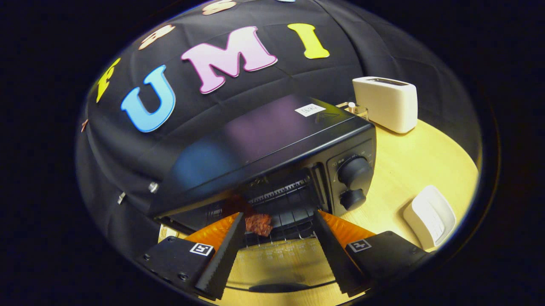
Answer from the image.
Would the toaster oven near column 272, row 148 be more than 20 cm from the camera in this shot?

Nope.

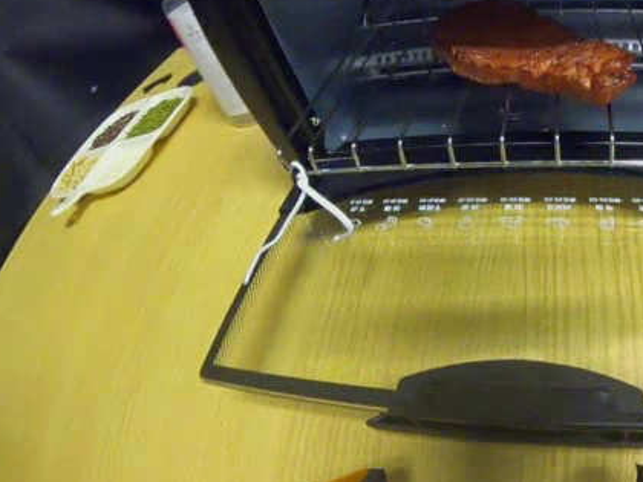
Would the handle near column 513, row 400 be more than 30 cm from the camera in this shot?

Nope.

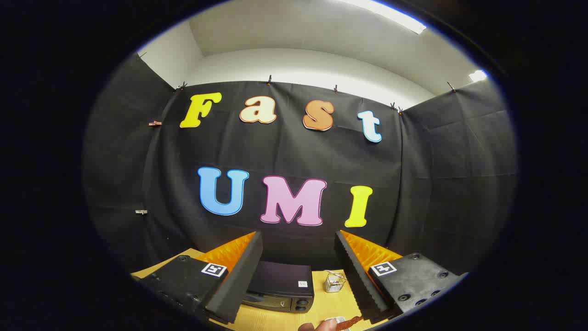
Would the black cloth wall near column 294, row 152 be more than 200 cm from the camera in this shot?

Nope.

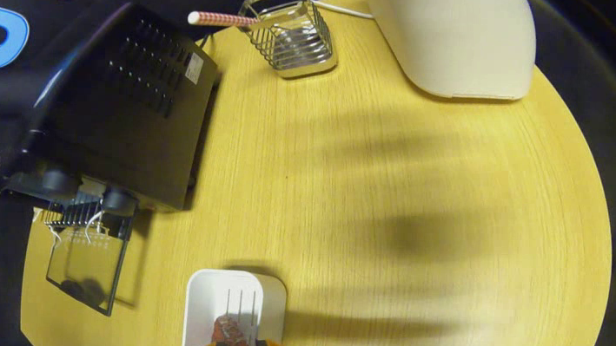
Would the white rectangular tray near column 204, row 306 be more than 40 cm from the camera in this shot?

Nope.

